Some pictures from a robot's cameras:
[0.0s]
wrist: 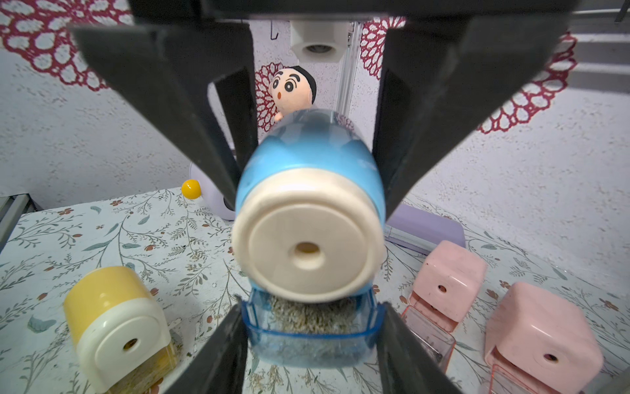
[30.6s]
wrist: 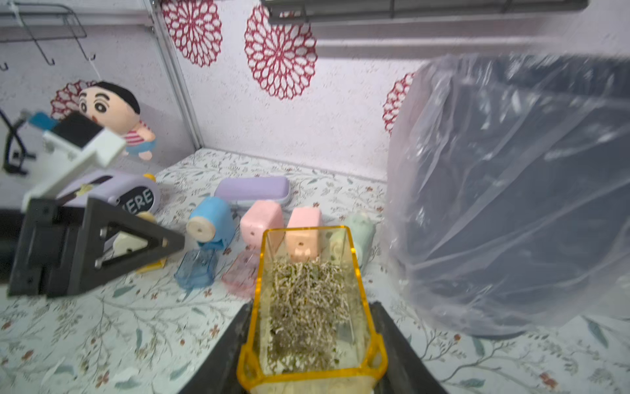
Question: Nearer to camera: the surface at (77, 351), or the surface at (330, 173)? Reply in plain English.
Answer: The surface at (77, 351), I think.

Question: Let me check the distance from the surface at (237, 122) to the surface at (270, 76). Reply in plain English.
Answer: Around 20.0 centimetres, point to point.

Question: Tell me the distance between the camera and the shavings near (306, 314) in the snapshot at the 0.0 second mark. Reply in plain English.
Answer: About 8.3 centimetres.

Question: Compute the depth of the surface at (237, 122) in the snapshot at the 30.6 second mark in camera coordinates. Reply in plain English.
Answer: That's 73.0 centimetres.

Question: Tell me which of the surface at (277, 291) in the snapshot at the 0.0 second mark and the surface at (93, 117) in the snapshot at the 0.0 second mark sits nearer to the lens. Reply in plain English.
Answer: It looks like the surface at (277, 291) in the snapshot at the 0.0 second mark is nearer.

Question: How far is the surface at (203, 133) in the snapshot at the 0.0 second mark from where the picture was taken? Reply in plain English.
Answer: Close to 6.2 centimetres.

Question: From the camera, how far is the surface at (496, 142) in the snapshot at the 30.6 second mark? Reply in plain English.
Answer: Around 17.2 centimetres.

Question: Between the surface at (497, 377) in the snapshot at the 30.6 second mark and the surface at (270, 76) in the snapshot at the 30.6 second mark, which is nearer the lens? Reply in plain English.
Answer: Looks like the surface at (497, 377) in the snapshot at the 30.6 second mark.

